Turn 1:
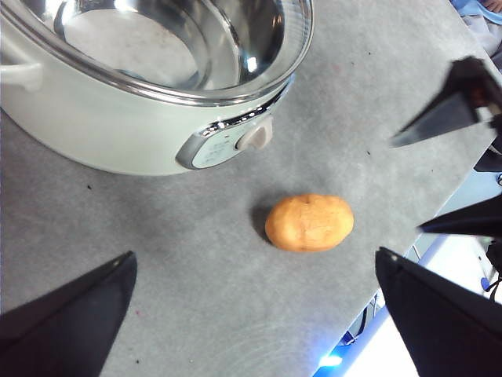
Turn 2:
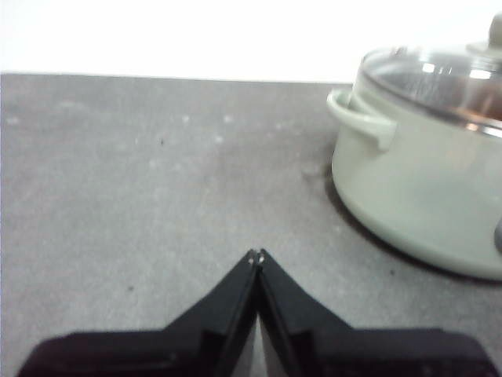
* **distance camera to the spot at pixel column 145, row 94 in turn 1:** 20.4 centimeters
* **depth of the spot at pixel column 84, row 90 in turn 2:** 60.3 centimeters
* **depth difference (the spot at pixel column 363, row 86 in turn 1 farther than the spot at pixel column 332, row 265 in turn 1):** 13.7 centimeters
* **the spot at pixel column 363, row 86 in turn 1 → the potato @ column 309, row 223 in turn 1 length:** 28.3 centimeters
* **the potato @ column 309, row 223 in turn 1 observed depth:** 34.8 centimeters
